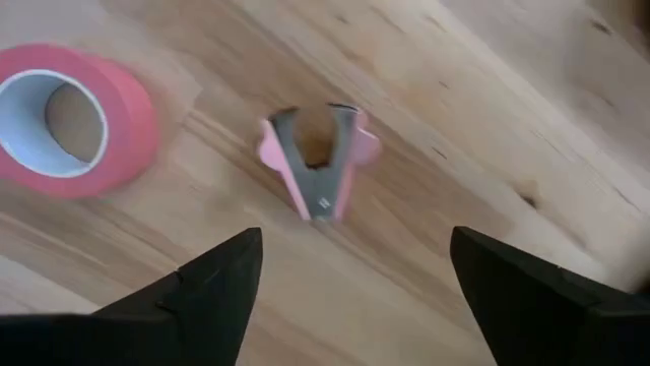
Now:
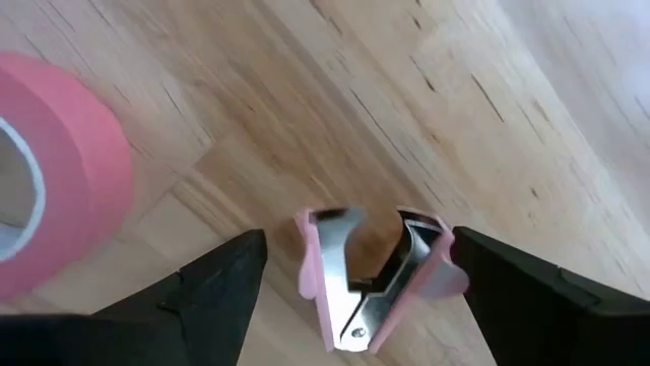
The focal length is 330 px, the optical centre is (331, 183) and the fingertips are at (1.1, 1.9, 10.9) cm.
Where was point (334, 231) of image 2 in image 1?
[284, 124]
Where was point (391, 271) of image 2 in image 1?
[331, 148]
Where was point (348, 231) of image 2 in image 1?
[293, 122]
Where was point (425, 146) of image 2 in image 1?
[347, 64]
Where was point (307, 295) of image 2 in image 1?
[271, 165]
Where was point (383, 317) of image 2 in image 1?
[337, 186]
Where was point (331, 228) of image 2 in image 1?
[282, 122]
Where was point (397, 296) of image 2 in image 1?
[340, 166]
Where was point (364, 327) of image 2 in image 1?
[326, 197]
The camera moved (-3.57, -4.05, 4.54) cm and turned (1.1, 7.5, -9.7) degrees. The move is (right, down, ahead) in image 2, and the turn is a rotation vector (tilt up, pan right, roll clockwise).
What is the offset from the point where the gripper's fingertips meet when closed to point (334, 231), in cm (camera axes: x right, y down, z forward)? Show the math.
In image 1: (284, 124)
Lens distortion: small
With the camera's turn undone = (284, 124) rotated by (-1.1, -7.5, 9.7) degrees = (250, 118)
Parallax in y = 118 - 231 = -113 px
Pixels from centre = 118 - 183 = -65 px
Depth = (focal length * move down - pixels from centre * move ahead) / parallax = (330 * (-4.05) - (-65) * 4.54) / (-113) = (-1336.5 - (-295.1)) / (-113) = -1041.4 / (-113) = 9.2 cm
Right of the camera = (x - centre x) * depth / focal length = (334 - 331) * 9.2 / 330 = 0.1 cm
Down from the camera = (y - centre y) * depth / focal length = (231 - 183) * 9.2 / 330 = 1.3 cm
Offset = (right, down, depth) - fingertips = (0.1, 1.3, 9.2) - (1.1, 1.9, 10.9) = (-1.0, -0.6, -1.7) cm
If I closed now, would that point be between the fingertips? maybe
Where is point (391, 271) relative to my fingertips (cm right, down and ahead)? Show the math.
In image 1: (331, 148)
Lens distortion: small
With the camera's turn undone = (331, 148) rotated by (-1.1, -7.5, 9.7) degrees = (293, 151)
Parallax in y = 151 - 271 = -120 px
Pixels from centre = 151 - 183 = -32 px
Depth = (focal length * move down - pixels from centre * move ahead) / parallax = (330 * (-4.05) - (-32) * 4.54) / (-120) = (-1336.5 - (-145.28)) / (-120) = -1191.22 / (-120) = 9.9 cm
Right of the camera = (x - centre x) * depth / focal length = (391 - 331) * 9.9 / 330 = 1.8 cm
Down from the camera = (y - centre y) * depth / focal length = (271 - 183) * 9.9 / 330 = 2.6 cm
Offset = (right, down, depth) - fingertips = (1.8, 2.6, 9.9) - (1.1, 1.9, 10.9) = (0.7, 0.7, -1.0) cm
If I closed now, would that point be between the fingertips? yes
